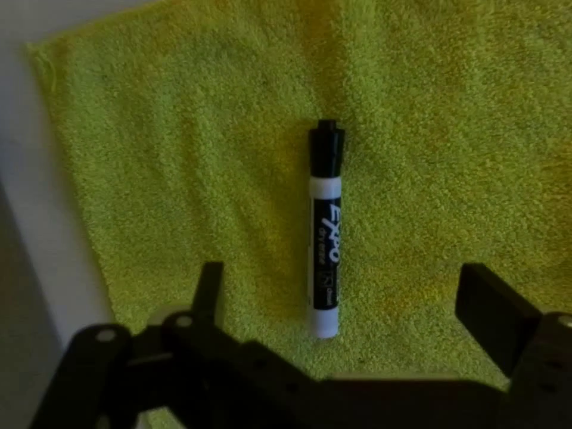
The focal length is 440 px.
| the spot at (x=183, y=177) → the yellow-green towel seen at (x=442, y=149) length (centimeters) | 14.0 |
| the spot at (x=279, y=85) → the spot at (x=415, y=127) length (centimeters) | 7.2 |
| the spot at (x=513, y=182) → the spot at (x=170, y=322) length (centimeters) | 18.8 |
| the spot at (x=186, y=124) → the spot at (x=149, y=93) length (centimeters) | 2.6 |
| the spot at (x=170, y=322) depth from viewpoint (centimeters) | 11.2 |
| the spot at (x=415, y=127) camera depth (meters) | 0.224 |
